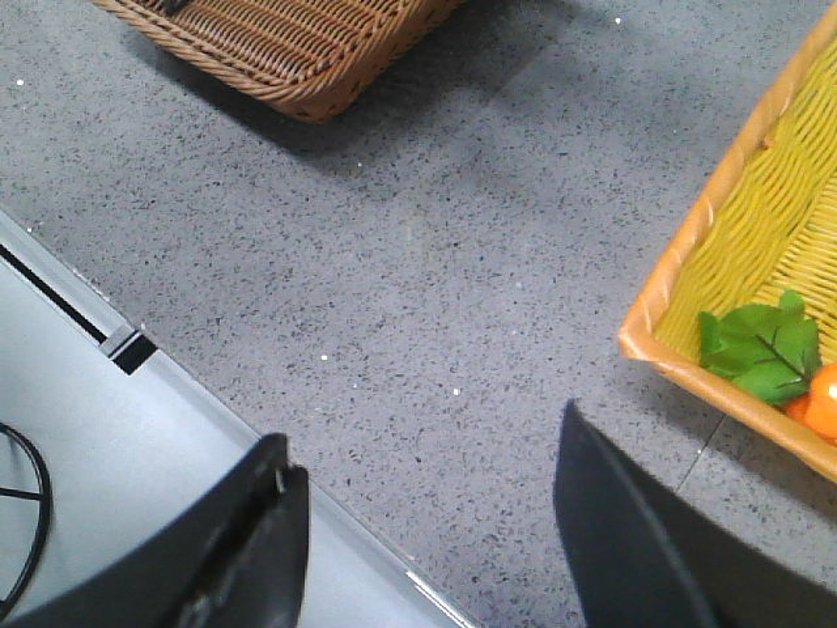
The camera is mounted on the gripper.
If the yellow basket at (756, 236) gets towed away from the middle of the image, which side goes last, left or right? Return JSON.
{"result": "left"}

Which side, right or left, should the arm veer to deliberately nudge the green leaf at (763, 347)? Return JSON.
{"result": "right"}

